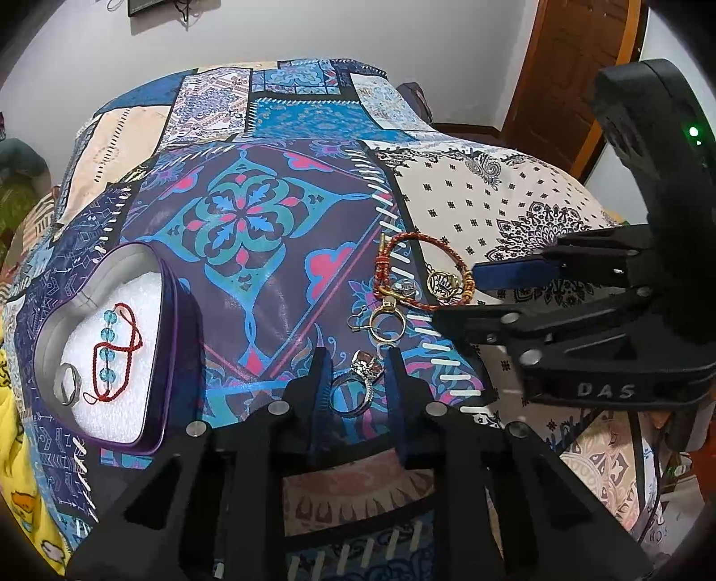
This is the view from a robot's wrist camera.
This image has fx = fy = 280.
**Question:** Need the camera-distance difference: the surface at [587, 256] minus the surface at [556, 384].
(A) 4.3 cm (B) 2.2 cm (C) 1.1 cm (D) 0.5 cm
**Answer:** A

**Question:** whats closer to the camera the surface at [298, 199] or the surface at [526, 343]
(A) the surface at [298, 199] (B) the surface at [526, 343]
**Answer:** B

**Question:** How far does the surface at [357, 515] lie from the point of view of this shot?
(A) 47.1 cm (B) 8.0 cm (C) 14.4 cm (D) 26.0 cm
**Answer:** B

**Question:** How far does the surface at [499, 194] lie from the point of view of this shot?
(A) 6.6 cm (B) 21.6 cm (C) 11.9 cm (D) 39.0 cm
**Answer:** B

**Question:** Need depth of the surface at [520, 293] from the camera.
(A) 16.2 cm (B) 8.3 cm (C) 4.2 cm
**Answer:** A

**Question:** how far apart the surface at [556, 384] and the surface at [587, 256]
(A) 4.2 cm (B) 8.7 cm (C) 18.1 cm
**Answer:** B

